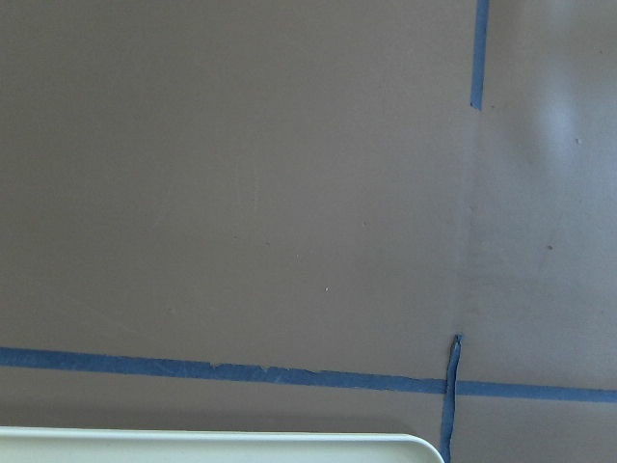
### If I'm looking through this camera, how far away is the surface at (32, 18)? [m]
0.258

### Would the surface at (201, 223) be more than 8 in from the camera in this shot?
yes

